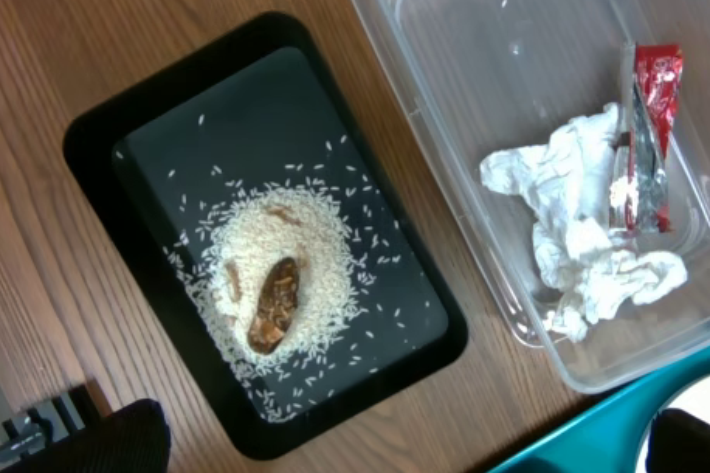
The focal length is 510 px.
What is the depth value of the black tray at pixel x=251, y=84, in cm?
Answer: 37.1 centimeters
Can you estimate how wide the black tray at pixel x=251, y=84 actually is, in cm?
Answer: 19.2 centimeters
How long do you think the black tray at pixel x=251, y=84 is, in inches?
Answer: 11.1 inches
